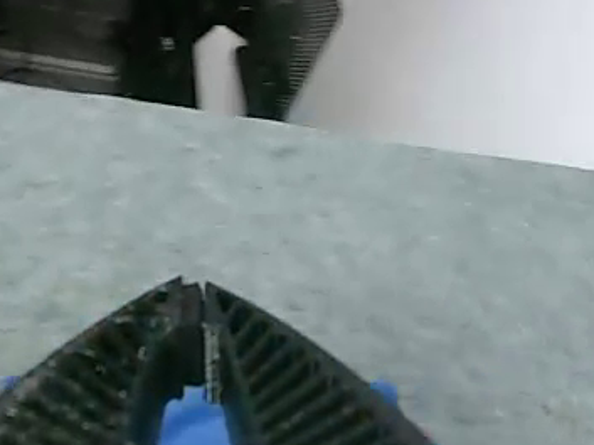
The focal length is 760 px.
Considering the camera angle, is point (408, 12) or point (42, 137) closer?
point (42, 137)

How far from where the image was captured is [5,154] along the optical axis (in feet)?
1.367

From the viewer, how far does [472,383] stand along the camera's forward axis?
43.2 centimetres

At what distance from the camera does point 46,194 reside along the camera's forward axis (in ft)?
1.346

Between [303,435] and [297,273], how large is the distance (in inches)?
13.33

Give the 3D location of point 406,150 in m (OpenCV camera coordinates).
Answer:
(0.073, -0.048, 0.514)

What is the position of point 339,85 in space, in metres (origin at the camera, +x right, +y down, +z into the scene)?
(0.062, -0.202, 1.123)

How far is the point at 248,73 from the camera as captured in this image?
129.8cm

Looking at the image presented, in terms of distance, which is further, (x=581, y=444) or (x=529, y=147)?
(x=529, y=147)

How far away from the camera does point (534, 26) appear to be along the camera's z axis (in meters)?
0.713

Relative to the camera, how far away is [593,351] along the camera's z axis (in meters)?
0.471

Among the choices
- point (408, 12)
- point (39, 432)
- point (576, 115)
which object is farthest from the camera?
point (408, 12)

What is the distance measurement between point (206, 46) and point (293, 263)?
1.001m

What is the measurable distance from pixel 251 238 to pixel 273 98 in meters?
0.838

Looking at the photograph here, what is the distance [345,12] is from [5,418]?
1.090 m

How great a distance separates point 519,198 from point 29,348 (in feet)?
1.079

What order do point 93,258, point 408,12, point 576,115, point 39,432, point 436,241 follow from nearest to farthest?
point 39,432
point 93,258
point 436,241
point 576,115
point 408,12

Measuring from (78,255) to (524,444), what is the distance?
0.257 meters

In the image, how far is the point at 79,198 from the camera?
1.365 feet

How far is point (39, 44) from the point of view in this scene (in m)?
1.422

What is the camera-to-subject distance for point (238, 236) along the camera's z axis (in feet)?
1.426

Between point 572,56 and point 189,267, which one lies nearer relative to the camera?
point 189,267

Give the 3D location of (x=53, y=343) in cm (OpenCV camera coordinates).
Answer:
(-11.8, 5.8, 36.8)
